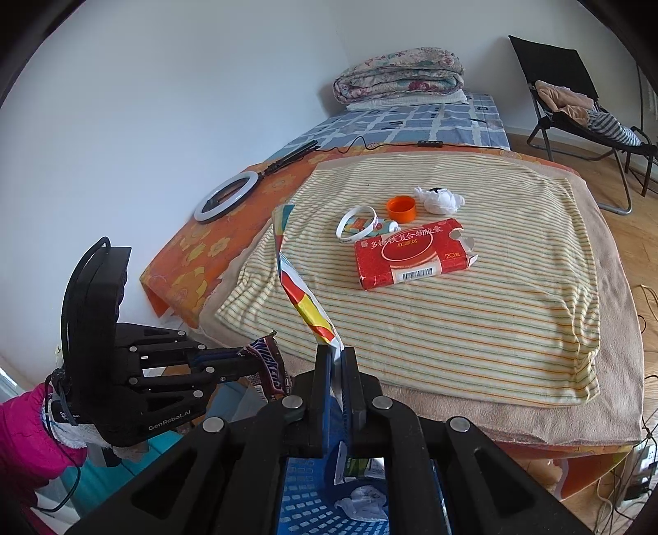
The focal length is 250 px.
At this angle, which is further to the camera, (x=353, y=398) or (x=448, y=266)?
(x=448, y=266)

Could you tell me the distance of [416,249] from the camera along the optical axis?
0.297 m

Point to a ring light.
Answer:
(226, 196)

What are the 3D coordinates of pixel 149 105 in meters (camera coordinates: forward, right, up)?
(0.525, -0.618, 0.618)

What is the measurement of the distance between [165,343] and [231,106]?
3.436 feet

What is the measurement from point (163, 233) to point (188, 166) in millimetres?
260

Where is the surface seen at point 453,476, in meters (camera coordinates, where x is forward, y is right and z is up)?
(0.049, 0.034, -0.053)

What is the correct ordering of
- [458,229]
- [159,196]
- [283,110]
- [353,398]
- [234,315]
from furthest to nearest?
[283,110] → [159,196] → [234,315] → [458,229] → [353,398]

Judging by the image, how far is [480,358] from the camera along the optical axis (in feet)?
0.690

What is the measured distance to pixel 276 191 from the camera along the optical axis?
63.8 centimetres

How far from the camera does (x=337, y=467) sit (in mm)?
409

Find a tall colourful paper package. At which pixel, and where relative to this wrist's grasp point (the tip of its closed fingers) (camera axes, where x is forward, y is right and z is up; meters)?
(306, 301), offset (-0.003, -0.013, 0.029)

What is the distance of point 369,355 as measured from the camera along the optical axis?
255 millimetres

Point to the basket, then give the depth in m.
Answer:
(358, 498), 0.337 m

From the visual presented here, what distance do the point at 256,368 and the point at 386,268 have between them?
18.3 centimetres

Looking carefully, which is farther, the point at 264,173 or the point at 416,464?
the point at 264,173

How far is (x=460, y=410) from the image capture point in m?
0.188

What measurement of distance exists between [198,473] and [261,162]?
1.088 metres

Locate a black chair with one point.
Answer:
(557, 66)

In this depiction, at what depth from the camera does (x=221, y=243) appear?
0.555 m

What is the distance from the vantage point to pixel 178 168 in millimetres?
716
